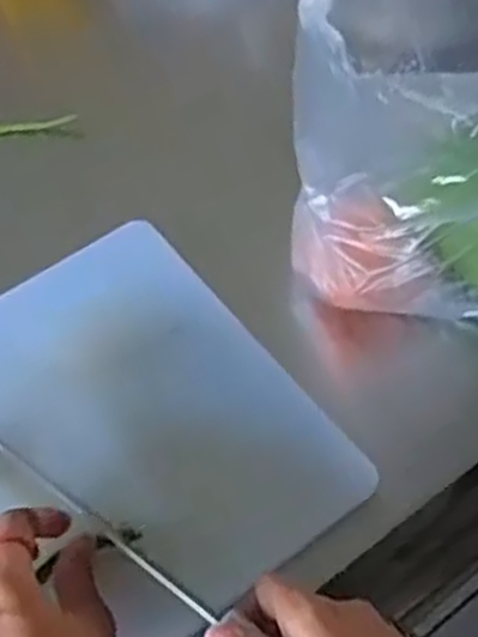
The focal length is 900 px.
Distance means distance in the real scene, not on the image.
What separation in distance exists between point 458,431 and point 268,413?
0.479 feet

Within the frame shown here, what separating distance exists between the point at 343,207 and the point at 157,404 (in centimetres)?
14.8

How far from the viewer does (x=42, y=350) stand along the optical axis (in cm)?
51.5

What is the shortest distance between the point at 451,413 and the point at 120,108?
20.60 inches

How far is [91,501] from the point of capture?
18.75 inches

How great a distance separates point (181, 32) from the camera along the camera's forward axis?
0.914 m

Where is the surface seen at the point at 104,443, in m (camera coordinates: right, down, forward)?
(-0.071, 0.068, 0.491)

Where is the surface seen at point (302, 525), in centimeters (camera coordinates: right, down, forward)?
(3.4, 11.0, 47.1)

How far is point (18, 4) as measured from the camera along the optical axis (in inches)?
33.45

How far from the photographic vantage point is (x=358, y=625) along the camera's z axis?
1.152 ft

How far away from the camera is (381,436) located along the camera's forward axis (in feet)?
1.912

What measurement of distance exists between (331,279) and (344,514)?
12.7cm

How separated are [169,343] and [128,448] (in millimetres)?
65

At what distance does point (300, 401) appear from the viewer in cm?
49.4

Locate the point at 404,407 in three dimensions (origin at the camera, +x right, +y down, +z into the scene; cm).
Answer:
(10.7, 5.8, 57.2)

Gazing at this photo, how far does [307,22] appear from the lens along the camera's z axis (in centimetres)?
42.0

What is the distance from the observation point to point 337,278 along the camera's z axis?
0.491m
